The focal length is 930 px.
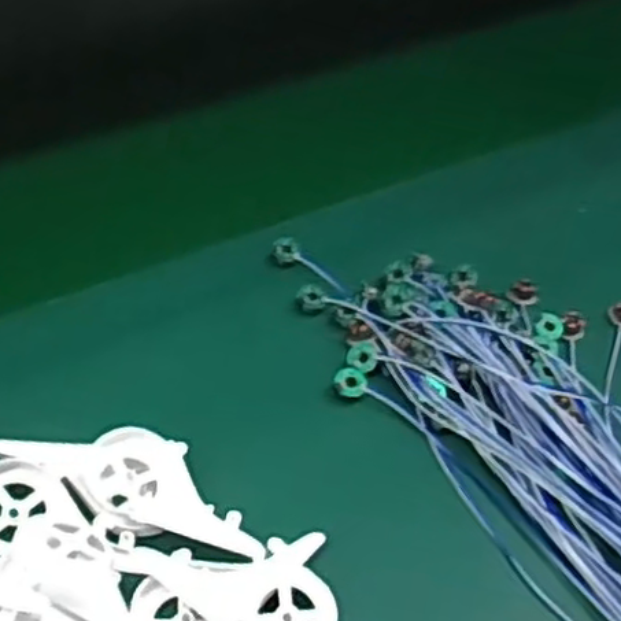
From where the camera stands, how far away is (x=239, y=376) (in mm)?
504

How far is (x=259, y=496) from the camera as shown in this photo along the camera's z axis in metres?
0.442

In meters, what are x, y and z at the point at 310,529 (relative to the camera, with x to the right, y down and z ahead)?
(0.000, 0.104, 0.434)

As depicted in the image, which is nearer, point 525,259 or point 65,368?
point 65,368

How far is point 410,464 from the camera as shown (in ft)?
1.558

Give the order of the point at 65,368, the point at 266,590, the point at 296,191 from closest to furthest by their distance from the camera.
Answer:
the point at 266,590 → the point at 65,368 → the point at 296,191

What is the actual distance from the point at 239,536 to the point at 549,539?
0.153 metres

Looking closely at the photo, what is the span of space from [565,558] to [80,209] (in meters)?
0.378

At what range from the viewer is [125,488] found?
444 millimetres

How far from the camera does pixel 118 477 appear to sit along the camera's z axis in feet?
1.463

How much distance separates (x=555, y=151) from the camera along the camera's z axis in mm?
661

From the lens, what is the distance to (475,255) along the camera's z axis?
59.2 centimetres

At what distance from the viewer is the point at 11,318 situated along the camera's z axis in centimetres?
52.5

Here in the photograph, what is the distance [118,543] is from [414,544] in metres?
0.141

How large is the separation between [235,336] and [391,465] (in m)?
0.119

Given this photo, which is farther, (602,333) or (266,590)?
(602,333)

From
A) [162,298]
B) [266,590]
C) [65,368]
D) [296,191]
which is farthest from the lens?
[296,191]

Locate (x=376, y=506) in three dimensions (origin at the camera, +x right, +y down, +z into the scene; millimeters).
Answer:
(33, 97, 453)

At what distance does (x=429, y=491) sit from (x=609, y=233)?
244 millimetres

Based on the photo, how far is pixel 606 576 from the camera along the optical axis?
1.412 feet

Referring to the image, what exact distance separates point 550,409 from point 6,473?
0.278 metres

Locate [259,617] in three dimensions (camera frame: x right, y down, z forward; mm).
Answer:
(-23, 135, 398)

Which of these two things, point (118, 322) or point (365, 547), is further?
point (118, 322)
